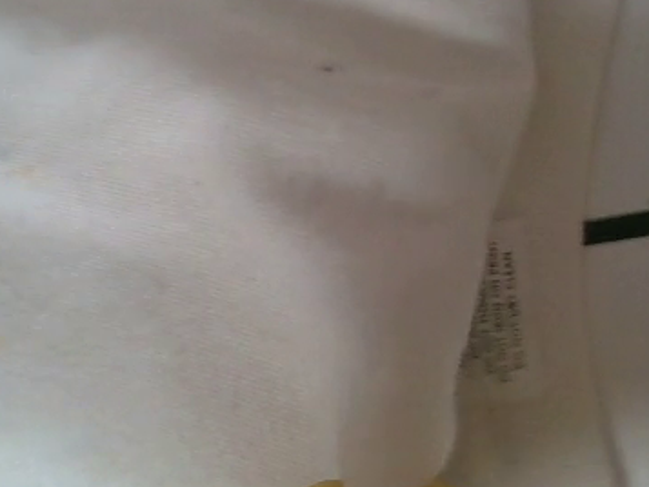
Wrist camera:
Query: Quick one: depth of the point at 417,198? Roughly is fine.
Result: 0.11 metres
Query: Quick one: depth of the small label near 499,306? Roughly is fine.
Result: 0.12 metres
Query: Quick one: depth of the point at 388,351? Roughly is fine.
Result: 0.11 metres
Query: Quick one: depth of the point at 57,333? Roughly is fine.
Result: 0.14 metres
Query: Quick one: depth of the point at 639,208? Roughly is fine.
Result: 0.11 metres
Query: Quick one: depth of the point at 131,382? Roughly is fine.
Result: 0.13 metres
